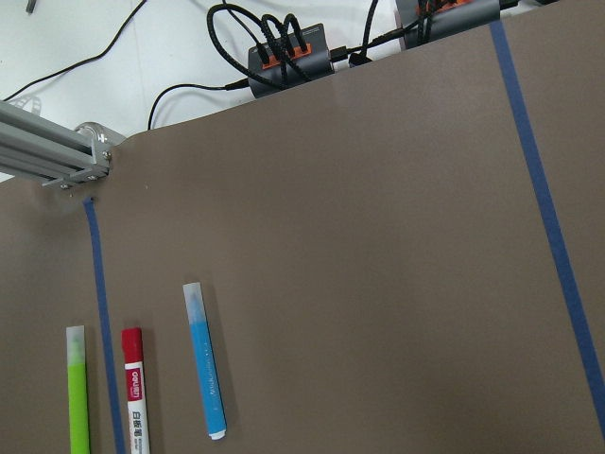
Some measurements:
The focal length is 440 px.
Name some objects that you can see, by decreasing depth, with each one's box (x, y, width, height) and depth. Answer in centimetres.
1. green marker: [66, 326, 24, 128], 42.4 cm
2. red and white marker: [122, 327, 28, 127], 40.1 cm
3. blue marker: [183, 283, 43, 157], 37.0 cm
4. blue tape strip: [490, 21, 115, 417], 32.6 cm

